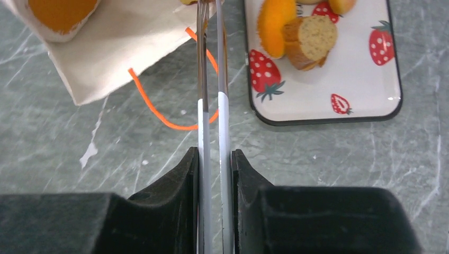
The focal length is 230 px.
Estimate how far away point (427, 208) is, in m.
0.385
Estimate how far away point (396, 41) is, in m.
0.414
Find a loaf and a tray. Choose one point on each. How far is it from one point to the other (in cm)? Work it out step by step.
Loaf: at (309, 32), depth ≈ 32.9 cm
Tray: at (348, 91), depth ≈ 38.8 cm
Difference in the image plane ≈ 11.6 cm
Depth difference = 38.8 - 32.9 = 5.9 cm
Total distance = √(difference in the image plane² + depth difference²) = √(11.6² + 5.9²) = 13.0 cm
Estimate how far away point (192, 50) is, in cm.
37.0
